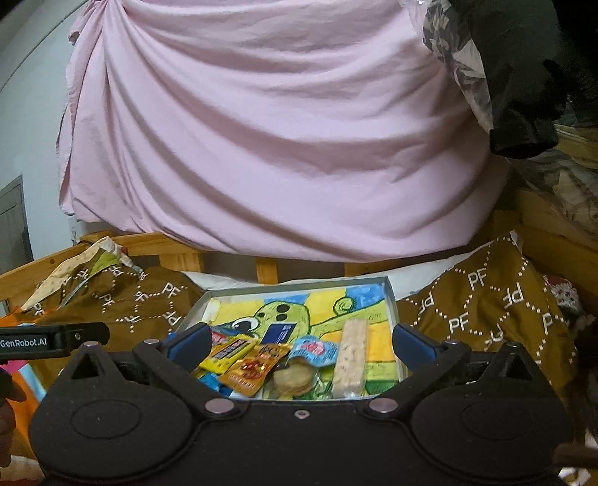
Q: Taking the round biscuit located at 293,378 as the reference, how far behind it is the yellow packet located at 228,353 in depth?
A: About 2.2 in
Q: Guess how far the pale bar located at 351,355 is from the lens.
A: About 12.4 in
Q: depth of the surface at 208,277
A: About 23.4 in
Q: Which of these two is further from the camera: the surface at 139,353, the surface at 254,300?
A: The surface at 254,300
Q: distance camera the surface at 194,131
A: About 21.5 in
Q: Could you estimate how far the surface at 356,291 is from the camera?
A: About 18.8 in
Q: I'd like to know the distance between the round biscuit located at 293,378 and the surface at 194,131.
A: About 21.2 in
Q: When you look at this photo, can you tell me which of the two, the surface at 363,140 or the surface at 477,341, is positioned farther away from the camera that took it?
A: The surface at 363,140
